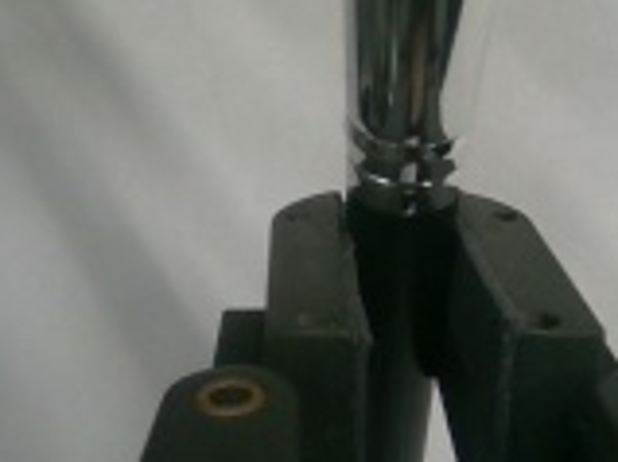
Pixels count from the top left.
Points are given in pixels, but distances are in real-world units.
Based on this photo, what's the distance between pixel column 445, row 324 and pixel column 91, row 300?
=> About 10.7 cm.
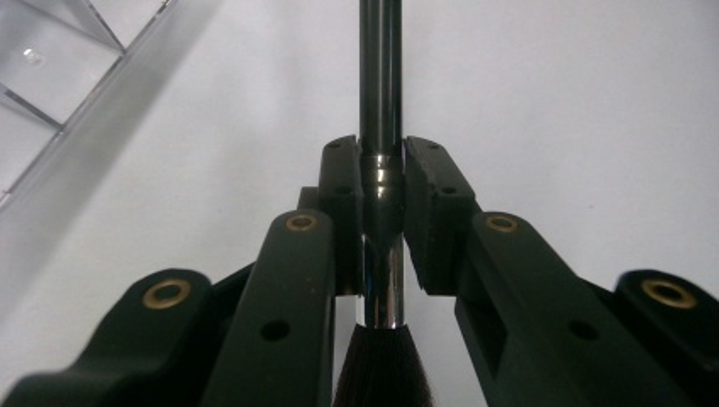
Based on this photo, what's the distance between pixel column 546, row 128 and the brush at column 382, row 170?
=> About 12.1 cm.
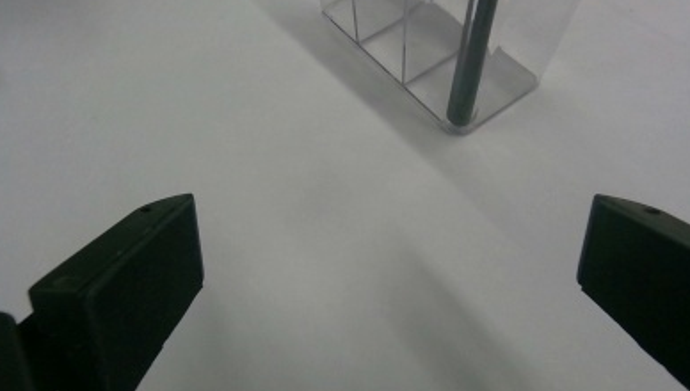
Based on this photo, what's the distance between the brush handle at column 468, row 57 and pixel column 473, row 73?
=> About 0.8 cm.
